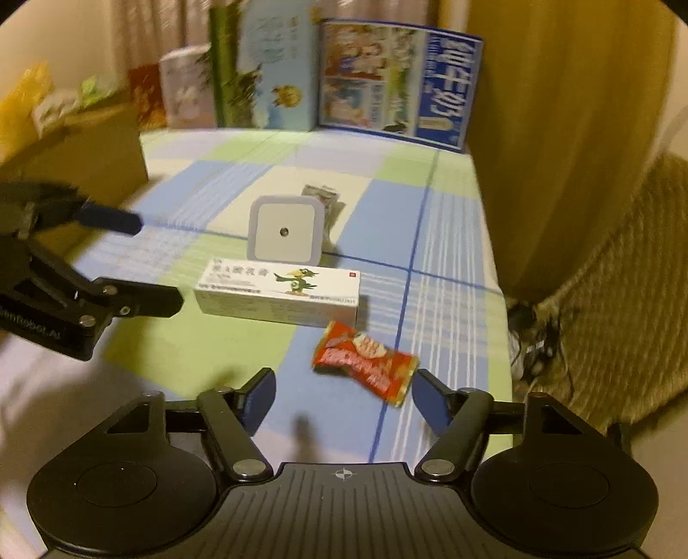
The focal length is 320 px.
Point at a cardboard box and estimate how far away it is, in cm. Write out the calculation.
Position in the image: (273, 292)
Edge pixels: (274, 321), (279, 263)
Span in the image = √((279 − 274)² + (321 − 263)²) = 58 px
Actual span ≈ 4.6 cm
Distance from the camera = focal length × actual span / span in the image = 320 × 4.6 / 58 = 25.4 cm
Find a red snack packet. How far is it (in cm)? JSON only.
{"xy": [383, 369], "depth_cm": 20.6}
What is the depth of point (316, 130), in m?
0.556
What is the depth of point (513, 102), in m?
0.498
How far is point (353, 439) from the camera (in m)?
0.183
